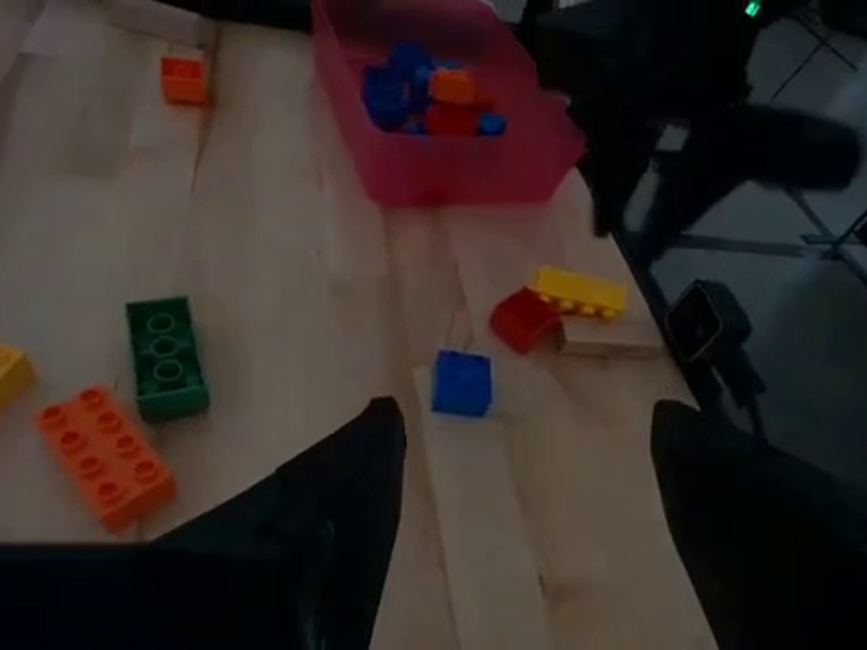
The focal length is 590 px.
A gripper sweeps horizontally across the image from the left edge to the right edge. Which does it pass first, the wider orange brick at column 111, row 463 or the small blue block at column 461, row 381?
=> the wider orange brick
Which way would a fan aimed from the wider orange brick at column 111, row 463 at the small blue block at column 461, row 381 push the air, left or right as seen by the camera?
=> right
